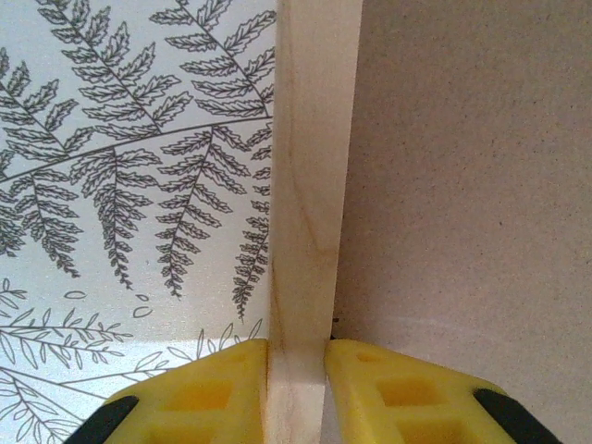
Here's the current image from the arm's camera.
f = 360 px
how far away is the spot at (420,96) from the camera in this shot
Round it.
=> About 3 inches.
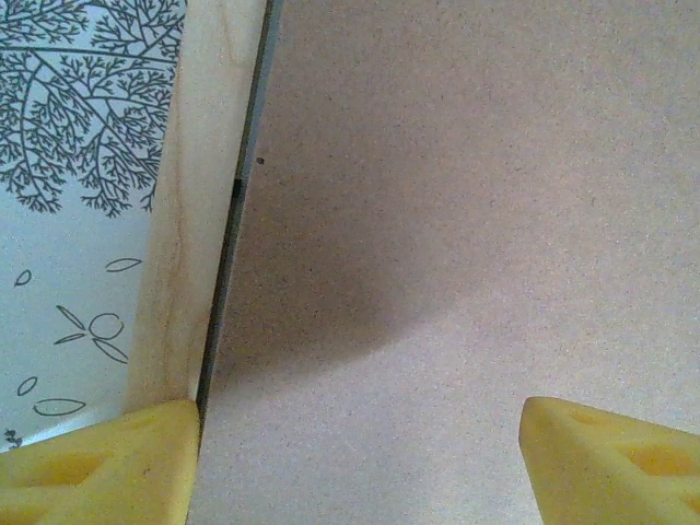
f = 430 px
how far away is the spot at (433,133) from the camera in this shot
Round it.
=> About 5 inches.
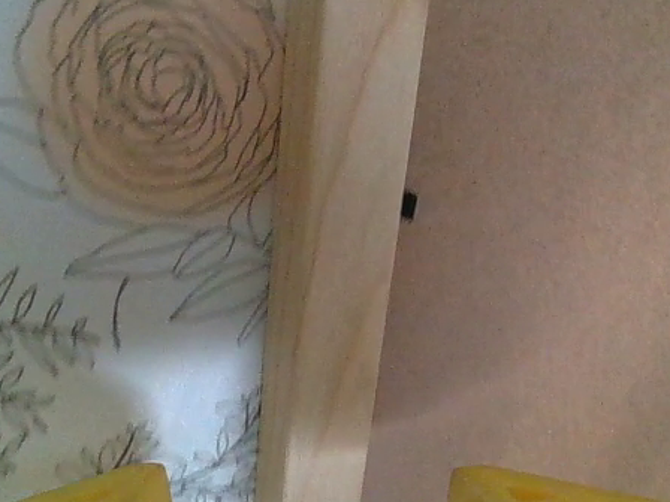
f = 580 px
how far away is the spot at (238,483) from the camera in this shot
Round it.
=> About 4 inches.
